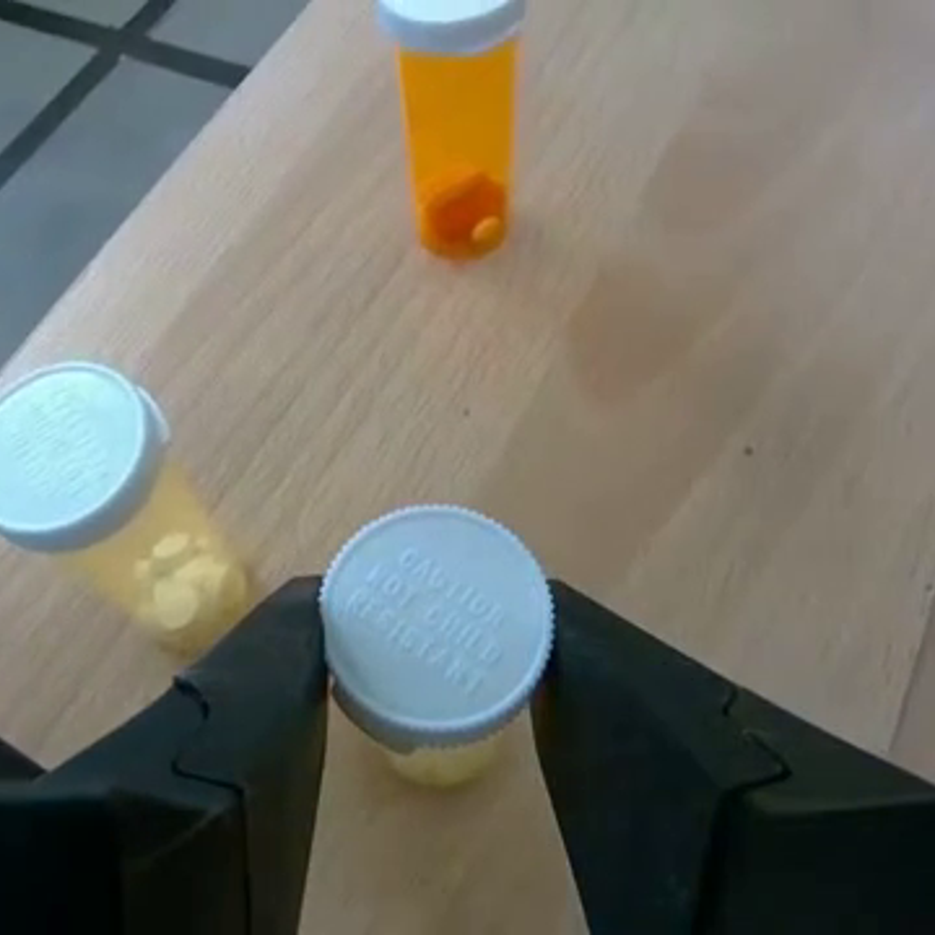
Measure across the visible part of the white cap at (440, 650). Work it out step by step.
True size ≈ 2.7 cm
Edges: (426, 508), (450, 743)
Apparent size = √((450 − 426)² + (743 − 508)²) = 236 px
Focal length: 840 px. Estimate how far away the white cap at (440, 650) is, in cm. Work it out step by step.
Depth = focal length × true size / apparent size = 840 × 2.7 / 236 = 9.6 cm
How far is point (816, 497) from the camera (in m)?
0.156
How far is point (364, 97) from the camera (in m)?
0.221
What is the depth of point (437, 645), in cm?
9.2
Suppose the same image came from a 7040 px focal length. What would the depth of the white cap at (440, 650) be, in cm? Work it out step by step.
Depth = focal length × true size / apparent size = 7040 × 2.7 / 236 = 80.5 cm
